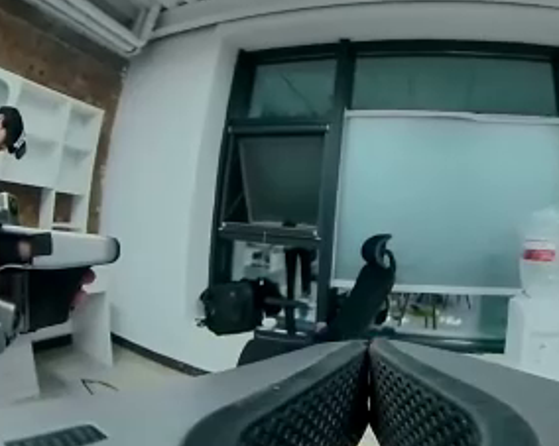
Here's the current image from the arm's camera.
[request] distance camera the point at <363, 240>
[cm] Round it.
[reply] Approx. 198 cm
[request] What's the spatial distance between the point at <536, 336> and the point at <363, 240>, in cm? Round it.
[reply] Approx. 122 cm
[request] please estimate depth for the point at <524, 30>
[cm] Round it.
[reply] Approx. 127 cm
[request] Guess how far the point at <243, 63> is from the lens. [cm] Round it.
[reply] Approx. 243 cm
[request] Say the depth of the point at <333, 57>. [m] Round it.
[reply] Approx. 2.14 m
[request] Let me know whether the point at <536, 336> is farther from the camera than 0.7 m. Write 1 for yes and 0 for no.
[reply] 1
